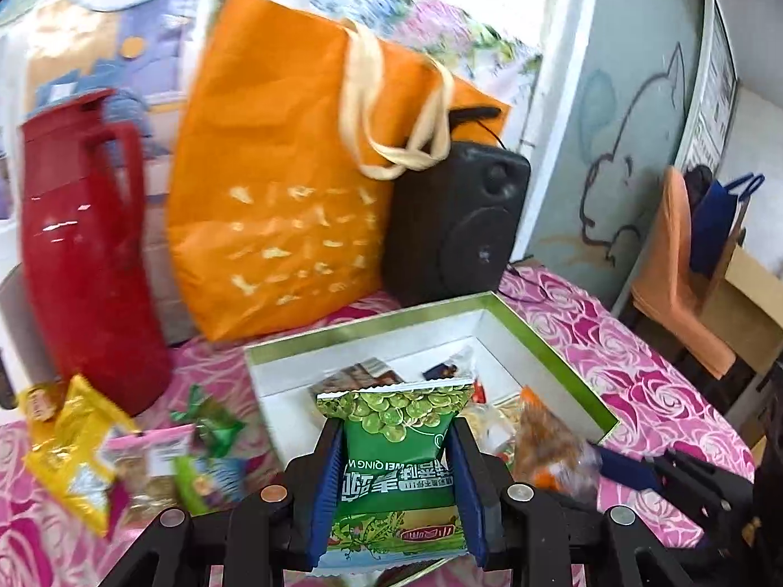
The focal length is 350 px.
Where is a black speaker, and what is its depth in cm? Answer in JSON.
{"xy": [458, 224], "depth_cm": 33.4}
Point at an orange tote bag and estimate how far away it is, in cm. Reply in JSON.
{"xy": [294, 196], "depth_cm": 30.0}
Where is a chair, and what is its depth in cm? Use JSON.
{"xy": [678, 281], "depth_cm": 77.7}
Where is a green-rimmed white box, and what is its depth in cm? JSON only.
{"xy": [546, 356], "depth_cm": 34.1}
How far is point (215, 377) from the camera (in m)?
0.315
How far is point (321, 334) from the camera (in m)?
0.295
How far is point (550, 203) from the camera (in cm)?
60.9
